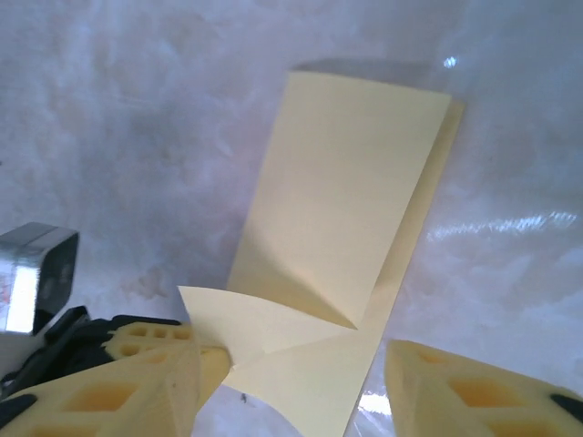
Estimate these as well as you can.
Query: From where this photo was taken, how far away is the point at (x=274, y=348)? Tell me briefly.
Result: 21.2 cm, roughly.
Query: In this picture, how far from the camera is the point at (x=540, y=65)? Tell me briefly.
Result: 12.4 cm.
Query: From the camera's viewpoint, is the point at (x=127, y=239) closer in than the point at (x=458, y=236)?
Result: no
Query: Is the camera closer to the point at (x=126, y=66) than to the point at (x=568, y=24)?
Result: no
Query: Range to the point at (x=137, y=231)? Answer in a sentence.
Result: The camera is 30.9 cm from the point at (x=137, y=231).
